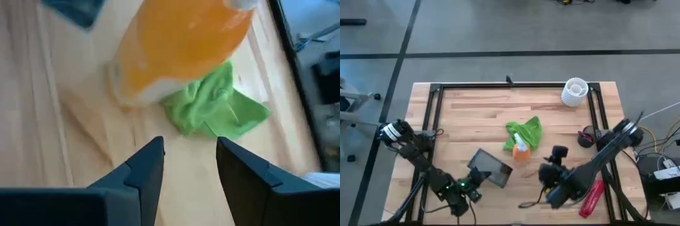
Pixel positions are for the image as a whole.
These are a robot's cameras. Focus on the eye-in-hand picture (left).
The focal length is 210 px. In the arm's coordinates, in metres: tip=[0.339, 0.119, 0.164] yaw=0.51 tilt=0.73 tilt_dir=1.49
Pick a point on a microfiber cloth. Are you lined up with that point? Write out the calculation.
Microfiber cloth: pixel (215, 108)
Where the gripper would land if lowered straight down: (122, 155)
Offset right in the image ≈ 0.130 m
Offset up in the image ≈ 0.071 m
Image right, in the arm's axes = (cos(yaw), sin(yaw)) = (cos(0.51), sin(0.51)) = (0.873, 0.488)
Image up, in the arm's axes = (-sin(yaw), cos(yaw)) = (-0.488, 0.873)
Move = offset right · image right + offset up · image up = 0.130 · (0.873, 0.488) + 0.071 · (-0.488, 0.873) = (0.079, 0.125) m
Target = tip + move = (0.339, 0.119) + (0.079, 0.125) = (0.418, 0.244) m
Length of the move = √(0.079² + 0.125²) = 0.148 m
Lined up (within 0.02 m)? 0.148 ≥ 0.02, so no
